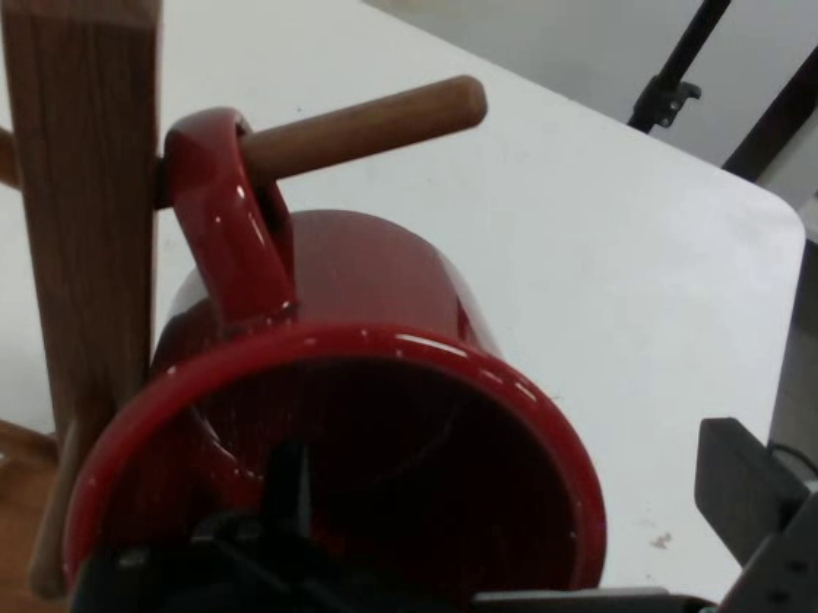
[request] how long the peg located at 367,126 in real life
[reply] Roughly 4.3 centimeters
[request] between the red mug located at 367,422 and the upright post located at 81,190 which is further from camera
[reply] The red mug
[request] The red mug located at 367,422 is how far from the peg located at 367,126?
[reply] Roughly 11.5 centimeters
